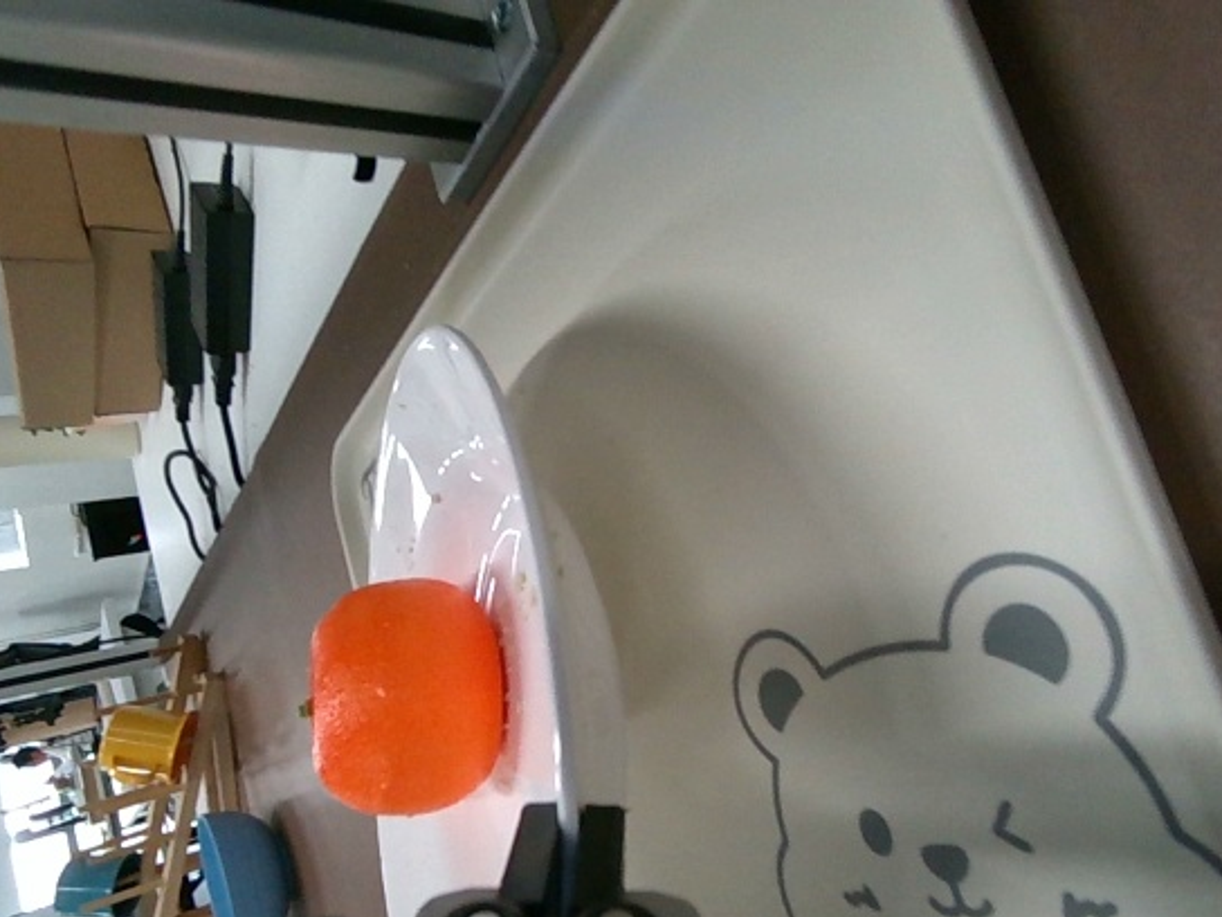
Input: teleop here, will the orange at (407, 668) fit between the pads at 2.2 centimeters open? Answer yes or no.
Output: No
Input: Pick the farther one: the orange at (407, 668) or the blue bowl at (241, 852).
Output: The blue bowl
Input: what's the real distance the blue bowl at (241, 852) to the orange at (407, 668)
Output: 61.5 centimeters
